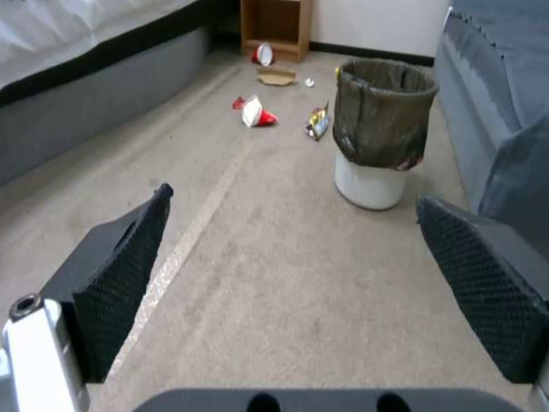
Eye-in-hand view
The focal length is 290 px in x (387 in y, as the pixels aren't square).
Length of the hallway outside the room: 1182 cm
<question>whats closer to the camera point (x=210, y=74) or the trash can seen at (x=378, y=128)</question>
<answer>the trash can seen at (x=378, y=128)</answer>
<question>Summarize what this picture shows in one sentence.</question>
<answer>A robot gripper faces a beige floor with scattered litter and a white bin lined with a dark bag, between two grey pieces of furniture.</answer>
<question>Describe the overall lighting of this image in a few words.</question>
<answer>Soft, fairly even indoor lighting.</answer>
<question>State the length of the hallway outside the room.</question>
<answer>The hallway outside the room is 1182 cm long.</answer>
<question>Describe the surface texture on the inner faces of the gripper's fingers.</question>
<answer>They have a black, finely bumpy, grid-like texture.</answer>
